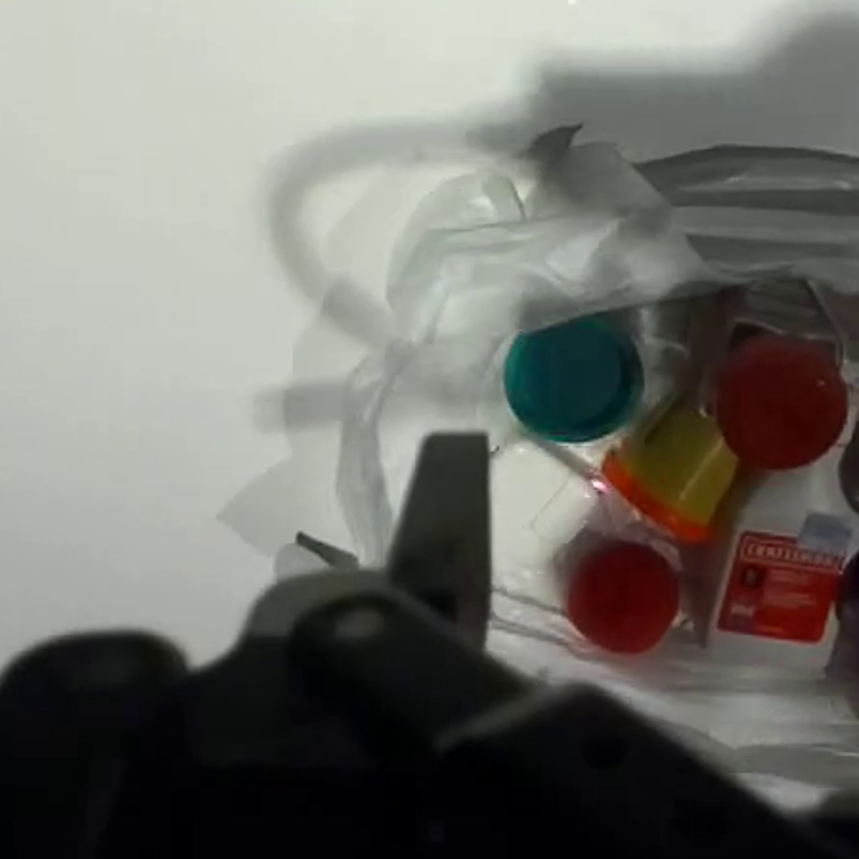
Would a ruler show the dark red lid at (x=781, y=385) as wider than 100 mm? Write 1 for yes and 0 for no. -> 0
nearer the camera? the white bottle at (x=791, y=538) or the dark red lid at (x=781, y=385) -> dark red lid
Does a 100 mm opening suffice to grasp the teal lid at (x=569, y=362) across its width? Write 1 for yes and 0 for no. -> 1
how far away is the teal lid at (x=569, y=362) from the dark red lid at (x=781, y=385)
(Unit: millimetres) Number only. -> 84
